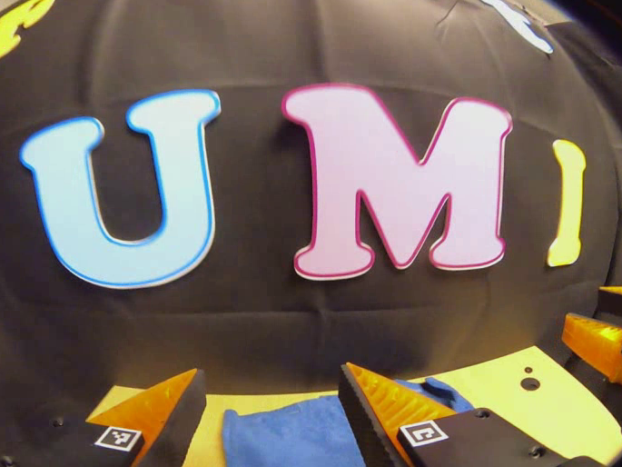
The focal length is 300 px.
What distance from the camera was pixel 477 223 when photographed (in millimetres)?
456

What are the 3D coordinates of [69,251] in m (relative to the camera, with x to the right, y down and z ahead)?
(-0.393, 0.020, 0.357)

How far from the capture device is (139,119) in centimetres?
33.5

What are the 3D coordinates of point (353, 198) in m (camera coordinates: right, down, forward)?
(0.062, -0.057, 0.411)

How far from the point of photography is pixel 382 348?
52.1 cm

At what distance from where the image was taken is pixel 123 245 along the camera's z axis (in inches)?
14.73

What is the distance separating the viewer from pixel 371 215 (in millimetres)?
421

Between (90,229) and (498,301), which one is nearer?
(90,229)

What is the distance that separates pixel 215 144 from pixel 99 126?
192 millimetres

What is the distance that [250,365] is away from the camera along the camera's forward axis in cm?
49.1

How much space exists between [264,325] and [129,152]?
389 mm

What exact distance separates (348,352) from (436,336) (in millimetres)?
195

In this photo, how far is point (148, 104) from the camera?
0.332m

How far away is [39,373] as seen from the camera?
37.3cm

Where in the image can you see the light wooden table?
[503,392]

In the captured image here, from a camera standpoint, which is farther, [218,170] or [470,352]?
[470,352]

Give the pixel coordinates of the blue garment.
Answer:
[294, 464]

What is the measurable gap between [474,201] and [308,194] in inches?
11.32

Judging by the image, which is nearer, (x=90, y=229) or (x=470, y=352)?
(x=90, y=229)
